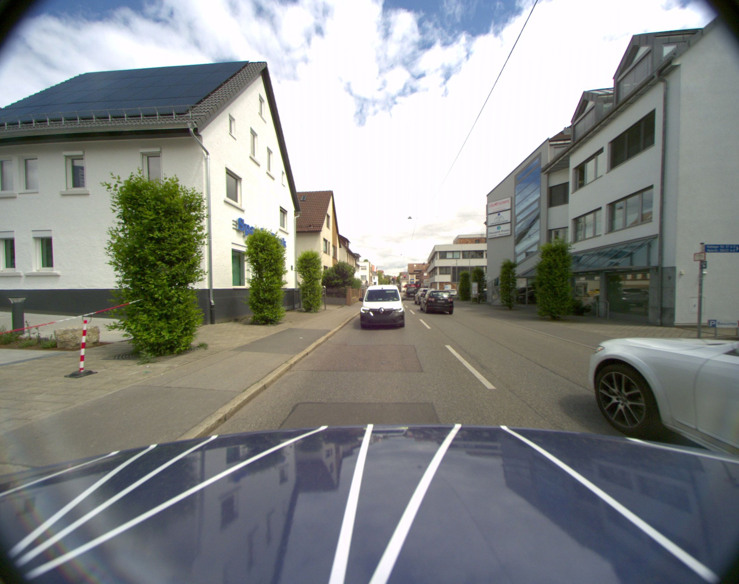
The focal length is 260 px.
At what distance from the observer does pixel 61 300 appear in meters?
9.85

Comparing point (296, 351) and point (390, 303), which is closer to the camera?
point (296, 351)

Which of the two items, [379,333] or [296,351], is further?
[379,333]

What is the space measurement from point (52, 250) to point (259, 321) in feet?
27.2

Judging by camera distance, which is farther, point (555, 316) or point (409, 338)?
point (555, 316)

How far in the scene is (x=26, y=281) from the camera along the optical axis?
1003 cm

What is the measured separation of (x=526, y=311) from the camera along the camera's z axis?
720 inches

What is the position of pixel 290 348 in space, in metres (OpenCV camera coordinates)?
(-2.16, 1.45, 6.95)

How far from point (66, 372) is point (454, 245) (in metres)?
62.6

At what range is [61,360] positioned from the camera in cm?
544

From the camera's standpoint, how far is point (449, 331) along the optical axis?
995cm

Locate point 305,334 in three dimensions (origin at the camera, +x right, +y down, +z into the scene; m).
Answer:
(-2.30, 1.38, 9.14)

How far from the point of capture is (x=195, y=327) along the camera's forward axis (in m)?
5.85

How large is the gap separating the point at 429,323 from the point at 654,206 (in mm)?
10585

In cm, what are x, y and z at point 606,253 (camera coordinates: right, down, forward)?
(1330, -233, 1463)

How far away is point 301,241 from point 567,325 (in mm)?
21790

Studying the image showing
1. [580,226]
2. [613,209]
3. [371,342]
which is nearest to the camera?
[371,342]

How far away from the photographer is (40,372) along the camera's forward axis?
4.66m

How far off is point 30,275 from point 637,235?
2544cm

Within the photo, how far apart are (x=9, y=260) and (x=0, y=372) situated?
10.3 metres

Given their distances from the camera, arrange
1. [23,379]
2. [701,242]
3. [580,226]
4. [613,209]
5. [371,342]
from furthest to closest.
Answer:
[580,226] > [613,209] > [701,242] > [371,342] > [23,379]

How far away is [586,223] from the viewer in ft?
51.5

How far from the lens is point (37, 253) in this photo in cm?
1012
